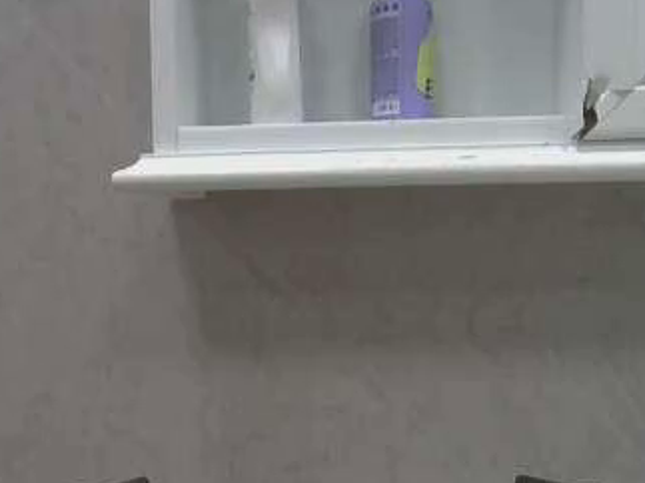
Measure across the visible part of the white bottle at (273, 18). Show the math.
Actual span ~ 3.5 cm
Edges: (247, 19), (297, 18)
Span in pixels = sqrt((297 - 247)**2 + (19 - 18)**2) = 50 px
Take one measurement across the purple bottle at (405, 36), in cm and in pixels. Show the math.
Actual span ~ 4.1 cm
Edges: (372, 36), (430, 36)
Span in pixels = 430 - 372 = 58 px
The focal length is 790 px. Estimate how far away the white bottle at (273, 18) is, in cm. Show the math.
Distance = focal length * actual span / span in pixels = 790 * 3.5 / 50 = 55.3 cm
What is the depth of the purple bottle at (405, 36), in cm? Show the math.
Distance = focal length * actual span / span in pixels = 790 * 4.1 / 58 = 55.8 cm
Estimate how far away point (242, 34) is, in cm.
61.6
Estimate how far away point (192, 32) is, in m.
0.570
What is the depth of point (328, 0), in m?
0.604
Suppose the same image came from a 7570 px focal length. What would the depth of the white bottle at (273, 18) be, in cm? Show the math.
Distance = focal length * actual span / span in pixels = 7570 * 3.5 / 50 = 529.9 cm
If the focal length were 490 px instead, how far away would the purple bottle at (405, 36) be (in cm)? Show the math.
Distance = focal length * actual span / span in pixels = 490 * 4.1 / 58 = 34.6 cm
